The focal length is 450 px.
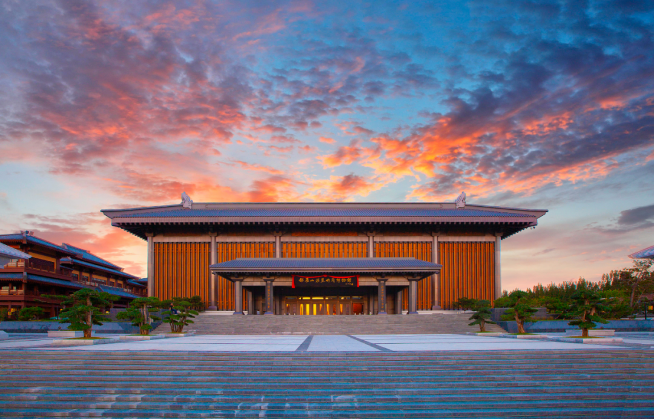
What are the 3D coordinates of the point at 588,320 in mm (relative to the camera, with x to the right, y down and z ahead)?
(10394, 4408, 18047)

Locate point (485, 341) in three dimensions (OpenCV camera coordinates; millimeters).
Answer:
(6022, 5001, 17188)

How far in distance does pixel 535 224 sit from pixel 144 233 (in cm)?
3273

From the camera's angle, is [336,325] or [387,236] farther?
[387,236]

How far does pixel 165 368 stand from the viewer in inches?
431

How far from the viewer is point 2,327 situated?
1077 inches

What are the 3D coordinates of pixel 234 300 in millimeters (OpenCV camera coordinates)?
(-7430, 7308, 36500)

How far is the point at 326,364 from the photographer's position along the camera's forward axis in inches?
440

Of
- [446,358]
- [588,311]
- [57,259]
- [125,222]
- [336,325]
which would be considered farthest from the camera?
[57,259]

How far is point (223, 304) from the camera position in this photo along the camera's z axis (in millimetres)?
36469

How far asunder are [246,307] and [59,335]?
16050 mm

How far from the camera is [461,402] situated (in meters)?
9.62

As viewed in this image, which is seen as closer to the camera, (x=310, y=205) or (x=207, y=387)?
(x=207, y=387)

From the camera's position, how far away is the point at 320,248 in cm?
3769

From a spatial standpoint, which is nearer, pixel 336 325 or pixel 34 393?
pixel 34 393

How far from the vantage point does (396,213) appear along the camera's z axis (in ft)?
125

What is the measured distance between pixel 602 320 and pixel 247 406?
14.8 m

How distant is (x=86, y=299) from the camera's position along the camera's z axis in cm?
1842

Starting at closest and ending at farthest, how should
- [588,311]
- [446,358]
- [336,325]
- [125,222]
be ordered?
[446,358]
[588,311]
[336,325]
[125,222]

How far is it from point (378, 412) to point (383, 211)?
103 feet

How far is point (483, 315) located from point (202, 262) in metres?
23.2

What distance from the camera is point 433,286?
37.1 meters

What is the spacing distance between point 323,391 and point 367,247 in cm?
2803
